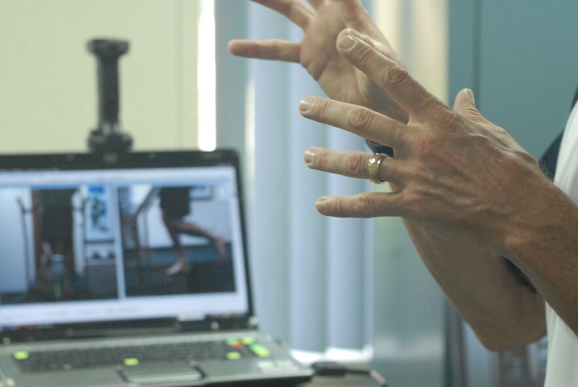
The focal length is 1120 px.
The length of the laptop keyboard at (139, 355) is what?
0.3 m.
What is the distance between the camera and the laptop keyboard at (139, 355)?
1.3 m.
